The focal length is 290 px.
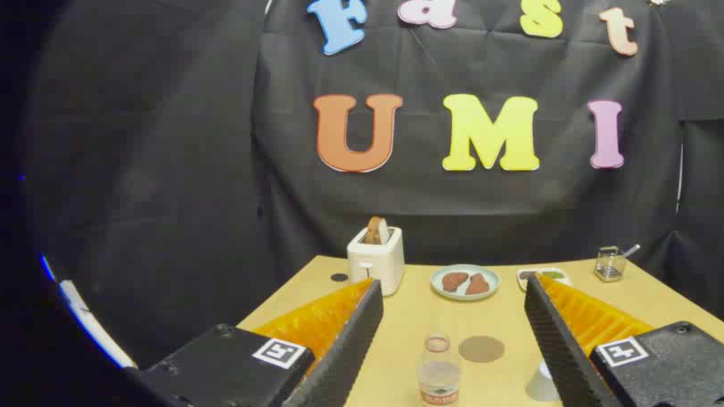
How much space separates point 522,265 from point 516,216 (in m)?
0.214

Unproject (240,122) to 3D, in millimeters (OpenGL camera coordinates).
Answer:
(-511, 338, -1055)

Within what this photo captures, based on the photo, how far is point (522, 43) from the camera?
2.533ft

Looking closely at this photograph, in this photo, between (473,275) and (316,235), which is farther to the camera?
(316,235)

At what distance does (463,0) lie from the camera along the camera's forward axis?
2.606 feet

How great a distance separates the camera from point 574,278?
72.4 centimetres

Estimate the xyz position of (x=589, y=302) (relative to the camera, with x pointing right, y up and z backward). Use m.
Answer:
(0.091, -0.055, -0.090)

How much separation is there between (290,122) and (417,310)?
865mm

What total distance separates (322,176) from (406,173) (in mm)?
320

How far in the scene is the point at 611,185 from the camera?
78.4 centimetres

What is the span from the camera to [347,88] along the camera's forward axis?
1.001 metres

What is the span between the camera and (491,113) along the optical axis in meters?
0.876

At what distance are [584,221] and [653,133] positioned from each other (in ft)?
1.726

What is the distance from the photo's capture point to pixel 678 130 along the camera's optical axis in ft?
1.993

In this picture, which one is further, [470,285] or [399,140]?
[399,140]

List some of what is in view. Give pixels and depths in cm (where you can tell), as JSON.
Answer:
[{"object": "small dish", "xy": [529, 277]}, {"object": "toaster", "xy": [376, 257], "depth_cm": 78.0}, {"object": "glass container", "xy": [610, 264]}, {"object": "bottle", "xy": [439, 373]}, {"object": "cup", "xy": [541, 384]}, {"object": "plate", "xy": [464, 282], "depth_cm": 82.5}]

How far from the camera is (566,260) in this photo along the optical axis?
89.8 cm
